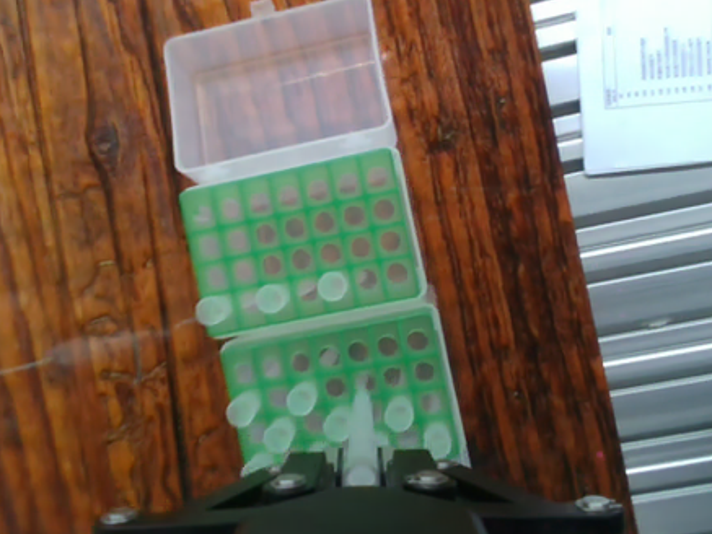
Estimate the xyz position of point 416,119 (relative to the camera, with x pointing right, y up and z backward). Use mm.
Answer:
(43, 105, -521)

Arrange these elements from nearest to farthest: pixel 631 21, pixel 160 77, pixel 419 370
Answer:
1. pixel 419 370
2. pixel 631 21
3. pixel 160 77

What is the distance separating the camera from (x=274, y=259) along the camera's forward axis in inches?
15.83

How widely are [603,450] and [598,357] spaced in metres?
0.068

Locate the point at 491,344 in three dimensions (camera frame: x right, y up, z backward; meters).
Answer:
(0.098, -0.056, -0.531)

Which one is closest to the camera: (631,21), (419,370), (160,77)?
(419,370)

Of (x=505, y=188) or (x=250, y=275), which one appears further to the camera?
(x=505, y=188)

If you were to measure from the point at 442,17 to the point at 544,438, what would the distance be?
0.310 m

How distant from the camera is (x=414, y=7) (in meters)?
0.513

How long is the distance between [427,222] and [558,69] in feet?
0.455

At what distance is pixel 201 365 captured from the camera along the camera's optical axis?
0.562 m

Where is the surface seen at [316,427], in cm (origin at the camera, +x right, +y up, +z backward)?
(-2.2, -8.8, -40.8)

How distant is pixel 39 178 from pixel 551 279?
1.270 feet

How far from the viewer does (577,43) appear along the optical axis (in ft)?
1.647

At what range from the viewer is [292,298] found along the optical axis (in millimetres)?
401

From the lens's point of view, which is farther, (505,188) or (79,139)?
(79,139)

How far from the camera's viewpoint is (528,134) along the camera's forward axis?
512mm

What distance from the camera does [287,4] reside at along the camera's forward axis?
52.4cm

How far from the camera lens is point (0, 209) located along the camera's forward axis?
0.569 metres

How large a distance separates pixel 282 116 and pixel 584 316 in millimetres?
259

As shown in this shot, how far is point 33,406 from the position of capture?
1.912ft

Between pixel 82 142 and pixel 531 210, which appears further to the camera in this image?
pixel 82 142
